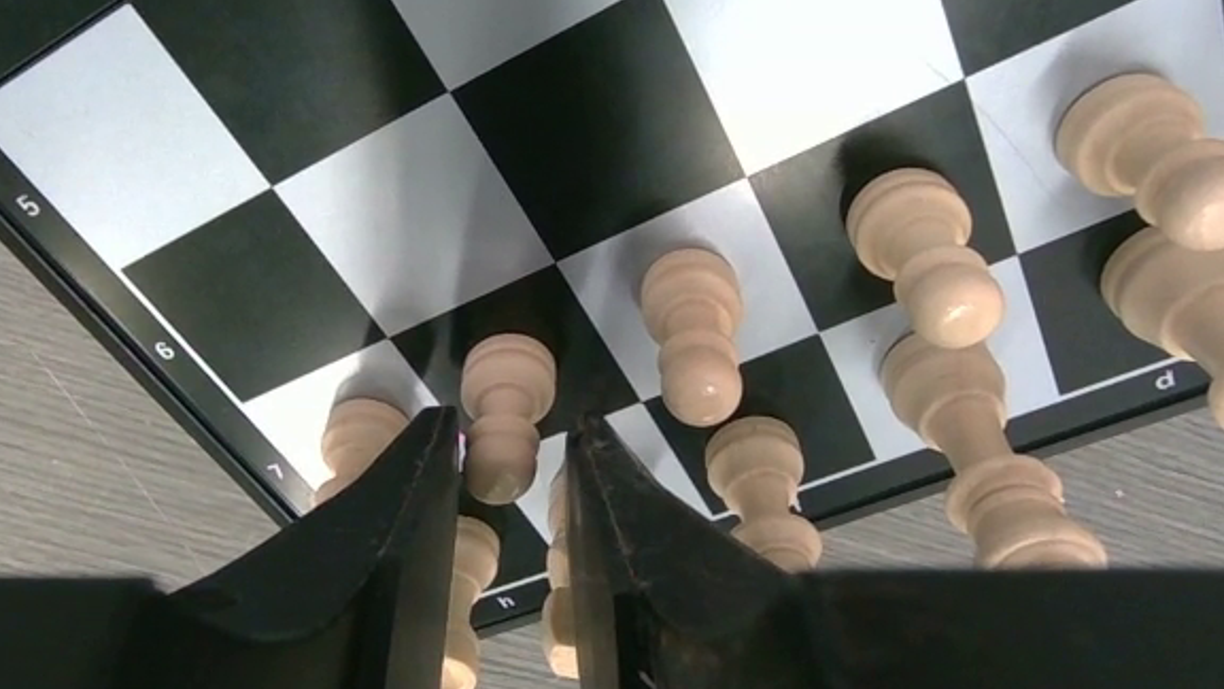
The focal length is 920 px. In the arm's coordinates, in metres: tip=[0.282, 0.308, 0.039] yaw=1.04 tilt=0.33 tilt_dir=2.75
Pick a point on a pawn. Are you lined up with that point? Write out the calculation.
Pawn: pixel (1140, 152)
Going straight down, the gripper lands at: (505, 428)
Error right in the image ≈ 0.080 m
Error up in the image ≈ 0.052 m
Image right, in the arm's axes = (cos(yaw), sin(yaw)) = (cos(1.04), sin(1.04)) = (0.506, 0.862)
Image up, in the arm's axes = (-sin(yaw), cos(yaw)) = (-0.862, 0.506)
Move = error right * image right + error up * image up = 0.080 * (0.506, 0.862) + 0.052 * (-0.862, 0.506) = (-0.004, 0.095) m
Goal = tip + move = (0.282, 0.308) + (-0.004, 0.095) = (0.278, 0.403) m
Distance to move = sqrt((-0.004)^2 + 0.095^2) = 0.095 m
Lined up (within 0.02 m)? 0.095 >= 0.02, so no
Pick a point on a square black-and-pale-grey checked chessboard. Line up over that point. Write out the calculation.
Square black-and-pale-grey checked chessboard: pixel (351, 60)
Going straight down, the gripper lands at: (505, 428)
Error right in the image ≈ -0.021 m
Error up in the image ≈ 0.057 m
Image right, in the arm's axes = (cos(yaw), sin(yaw)) = (cos(1.04), sin(1.04)) = (0.506, 0.862)
Image up, in the arm's axes = (-sin(yaw), cos(yaw)) = (-0.862, 0.506)
Move = error right * image right + error up * image up = -0.021 * (0.506, 0.862) + 0.057 * (-0.862, 0.506) = (-0.060, 0.011) m
Goal = tip + move = (0.282, 0.308) + (-0.060, 0.011) = (0.222, 0.319) m
Distance to move = sqrt((-0.060)^2 + 0.011^2) = 0.061 m
Already lined up (within 0.02 m)? 0.061 >= 0.02, so no
